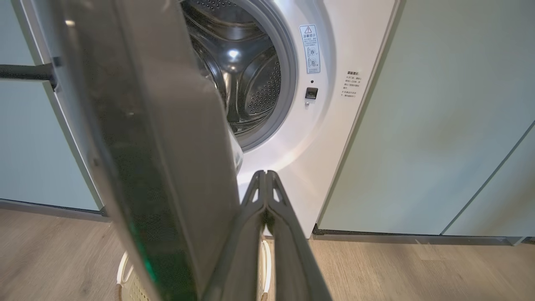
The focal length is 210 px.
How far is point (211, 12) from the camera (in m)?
0.347
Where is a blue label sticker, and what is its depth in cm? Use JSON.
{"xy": [309, 34], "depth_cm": 36.1}
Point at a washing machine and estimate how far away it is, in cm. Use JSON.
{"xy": [289, 52], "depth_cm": 38.0}
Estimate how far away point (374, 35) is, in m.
0.346
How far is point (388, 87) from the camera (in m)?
0.396
